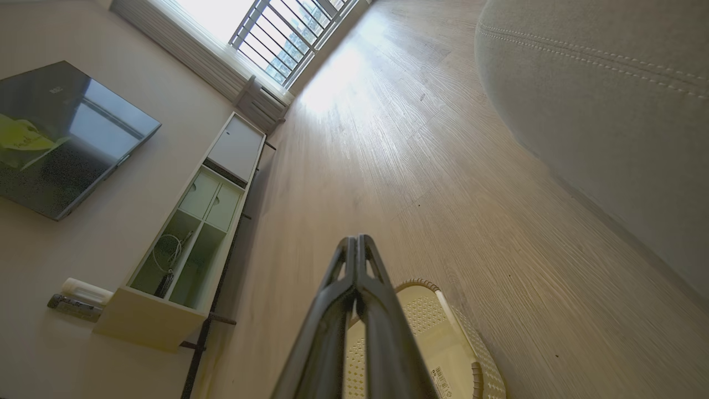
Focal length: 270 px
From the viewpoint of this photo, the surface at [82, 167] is 1.5 m away.
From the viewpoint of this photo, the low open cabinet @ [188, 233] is 1.6 m away.
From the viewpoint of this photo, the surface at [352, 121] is 1.6 m away.
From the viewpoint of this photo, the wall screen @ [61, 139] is 1.5 m away.
